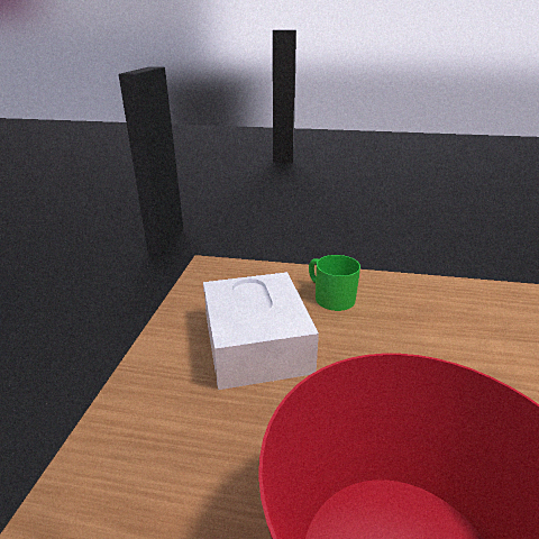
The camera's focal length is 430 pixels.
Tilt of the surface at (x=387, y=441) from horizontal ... 75°
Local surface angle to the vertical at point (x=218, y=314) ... 90°
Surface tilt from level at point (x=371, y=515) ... 0°
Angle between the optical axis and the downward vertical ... 60°
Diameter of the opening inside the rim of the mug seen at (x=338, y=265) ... 2.8 inches
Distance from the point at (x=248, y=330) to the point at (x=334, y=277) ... 7.8 inches
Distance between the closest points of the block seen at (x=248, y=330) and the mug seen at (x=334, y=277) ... 2.1 inches
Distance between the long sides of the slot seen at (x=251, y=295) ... 2.1 inches
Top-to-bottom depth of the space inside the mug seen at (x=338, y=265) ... 2.7 inches
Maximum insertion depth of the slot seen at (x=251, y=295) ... 0.3 inches
